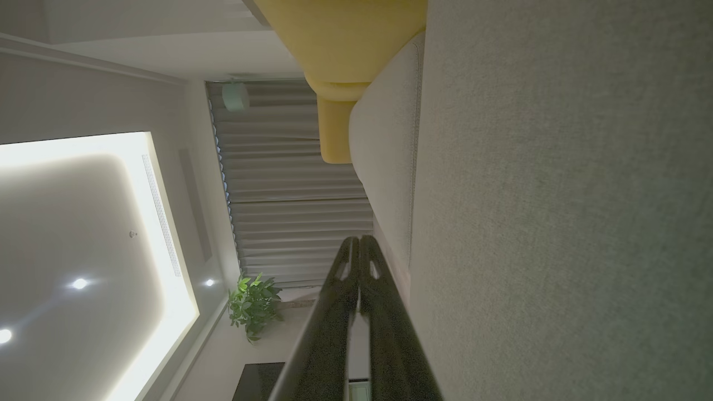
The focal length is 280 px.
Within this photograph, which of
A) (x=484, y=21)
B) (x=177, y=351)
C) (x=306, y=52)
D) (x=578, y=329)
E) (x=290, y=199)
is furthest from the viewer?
(x=290, y=199)

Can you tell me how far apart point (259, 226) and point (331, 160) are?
1.726 m

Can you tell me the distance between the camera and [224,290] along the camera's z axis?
4173 millimetres

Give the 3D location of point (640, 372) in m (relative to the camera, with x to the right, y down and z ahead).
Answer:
(0.115, 0.061, 0.104)

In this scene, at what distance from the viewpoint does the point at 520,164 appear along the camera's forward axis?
0.165 meters

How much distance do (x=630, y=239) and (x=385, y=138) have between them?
638mm

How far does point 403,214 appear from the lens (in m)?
0.640

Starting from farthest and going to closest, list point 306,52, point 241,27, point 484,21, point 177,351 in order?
point 177,351 → point 241,27 → point 306,52 → point 484,21

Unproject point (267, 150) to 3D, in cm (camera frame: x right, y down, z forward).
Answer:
(-119.4, -96.8, 365.9)

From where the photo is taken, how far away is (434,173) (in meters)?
0.306

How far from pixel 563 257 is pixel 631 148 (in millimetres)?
58

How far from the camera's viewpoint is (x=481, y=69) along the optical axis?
7.98 inches

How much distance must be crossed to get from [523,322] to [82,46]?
8.541 ft

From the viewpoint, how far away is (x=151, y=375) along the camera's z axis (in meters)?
2.415

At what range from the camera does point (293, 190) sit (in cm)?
385.0

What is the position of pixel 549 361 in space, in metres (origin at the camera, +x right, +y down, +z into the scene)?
(0.107, 0.077, 0.149)

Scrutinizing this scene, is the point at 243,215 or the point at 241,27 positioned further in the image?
the point at 243,215

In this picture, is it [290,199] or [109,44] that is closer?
[109,44]

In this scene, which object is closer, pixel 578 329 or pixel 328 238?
pixel 578 329

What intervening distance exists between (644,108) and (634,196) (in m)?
0.033

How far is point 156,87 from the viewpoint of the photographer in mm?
2829

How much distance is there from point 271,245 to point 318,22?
3815 mm

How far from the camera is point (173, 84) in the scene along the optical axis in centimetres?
312.0
